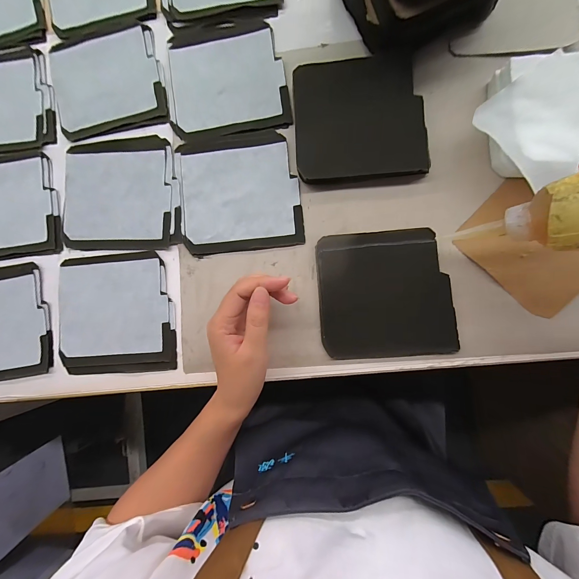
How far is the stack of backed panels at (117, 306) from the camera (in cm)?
33.5
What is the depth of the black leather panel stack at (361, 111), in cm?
31.4
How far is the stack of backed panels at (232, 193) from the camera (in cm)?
33.0
